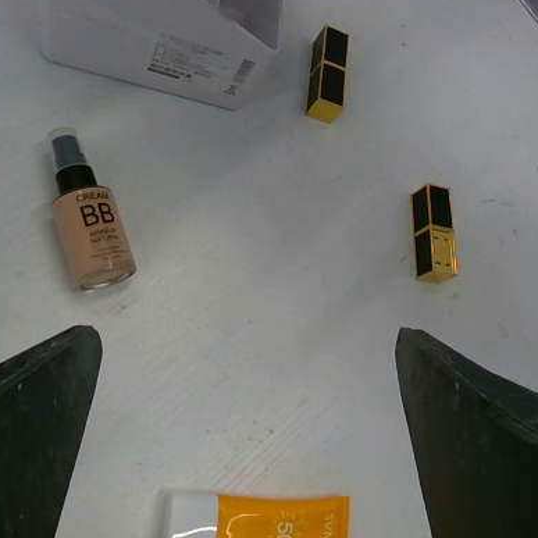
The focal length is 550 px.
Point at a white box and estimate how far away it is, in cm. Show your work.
Location: (178, 17)
Opposite edges: (42, 24), (278, 24)
Size in the image = 278 − 42 = 236 px
True size ≈ 14.6 cm
Depth = focal length × true size / size in the image = 550 × 14.6 / 236 = 34.0 cm
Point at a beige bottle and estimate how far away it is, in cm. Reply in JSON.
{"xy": [85, 210], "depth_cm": 30.7}
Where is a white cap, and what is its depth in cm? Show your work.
Location: (189, 510)
Opposite edges: (163, 522), (216, 527)
Size in the image = √((216 − 163)² + (527 − 522)²) = 53 px
True size ≈ 2.9 cm
Depth = focal length × true size / size in the image = 550 × 2.9 / 53 = 30.1 cm
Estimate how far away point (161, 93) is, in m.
0.39
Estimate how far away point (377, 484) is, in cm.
36.4
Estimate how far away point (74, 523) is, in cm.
29.2
